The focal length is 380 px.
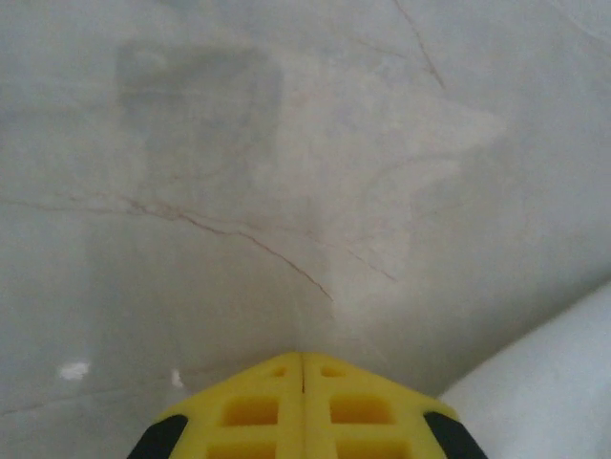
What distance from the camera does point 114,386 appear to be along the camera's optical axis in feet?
0.278

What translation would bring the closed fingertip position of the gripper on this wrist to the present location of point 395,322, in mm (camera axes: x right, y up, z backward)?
(24, 11, -5)

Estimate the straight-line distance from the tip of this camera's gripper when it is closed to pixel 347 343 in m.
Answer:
0.014

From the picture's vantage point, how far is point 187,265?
81 millimetres

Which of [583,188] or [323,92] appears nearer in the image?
[323,92]

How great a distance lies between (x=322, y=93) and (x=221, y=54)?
2.1 cm

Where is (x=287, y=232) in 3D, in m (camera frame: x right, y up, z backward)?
(-0.003, 0.000, -0.084)

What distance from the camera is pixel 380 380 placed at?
0.075 meters

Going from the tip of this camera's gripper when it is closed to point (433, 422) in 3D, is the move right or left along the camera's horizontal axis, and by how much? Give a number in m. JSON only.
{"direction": "right", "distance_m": 0.021}

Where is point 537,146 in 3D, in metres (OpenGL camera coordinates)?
(0.059, 0.021, -0.093)

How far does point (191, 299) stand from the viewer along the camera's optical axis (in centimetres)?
8.3

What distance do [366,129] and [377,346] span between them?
0.056 meters

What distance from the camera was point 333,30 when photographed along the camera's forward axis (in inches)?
2.90

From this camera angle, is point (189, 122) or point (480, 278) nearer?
point (189, 122)

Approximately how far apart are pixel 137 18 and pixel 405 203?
6.6cm

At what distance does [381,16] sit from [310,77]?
0.019 m

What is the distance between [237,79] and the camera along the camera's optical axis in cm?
7.2

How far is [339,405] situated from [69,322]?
58 millimetres

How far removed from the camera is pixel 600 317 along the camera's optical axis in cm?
10.9

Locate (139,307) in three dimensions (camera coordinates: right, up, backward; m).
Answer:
(-0.035, -0.017, -0.081)

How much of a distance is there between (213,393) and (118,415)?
3.3cm

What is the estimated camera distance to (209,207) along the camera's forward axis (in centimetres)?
7.8

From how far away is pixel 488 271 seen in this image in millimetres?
100
